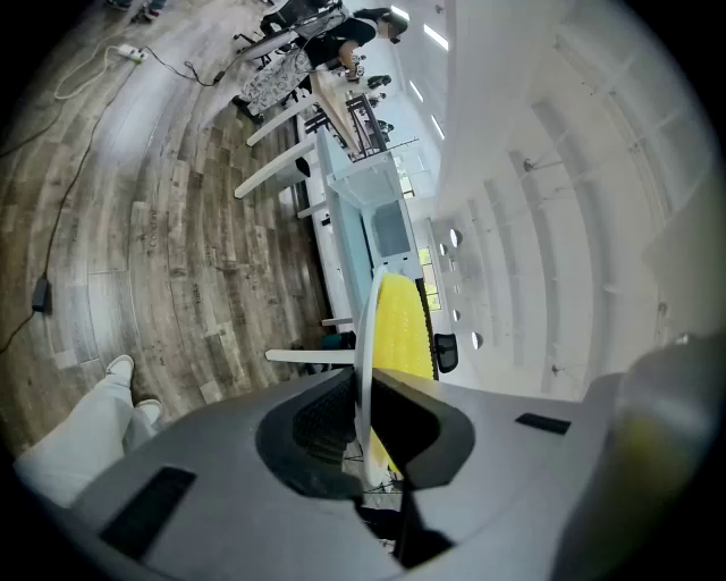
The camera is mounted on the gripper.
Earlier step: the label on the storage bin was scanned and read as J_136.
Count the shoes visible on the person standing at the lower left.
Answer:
Two shoes are visible there.
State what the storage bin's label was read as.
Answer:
The bin's label was read as J_136.
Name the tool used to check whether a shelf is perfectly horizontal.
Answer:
A spirit level
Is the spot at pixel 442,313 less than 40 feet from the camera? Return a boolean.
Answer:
true
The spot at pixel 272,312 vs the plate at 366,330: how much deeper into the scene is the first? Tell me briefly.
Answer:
Depth difference is 3.4 feet.
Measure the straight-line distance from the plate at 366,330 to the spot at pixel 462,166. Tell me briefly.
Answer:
About 16.2 feet apart.
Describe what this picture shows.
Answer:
A sideways fisheye view shows a gripper holding a thin white item beside a bumpy yellow object, in a bright room with wood-look flooring, tables and people.
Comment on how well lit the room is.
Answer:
The room is brightly lit, with strip lights overhead and glare on the floor.
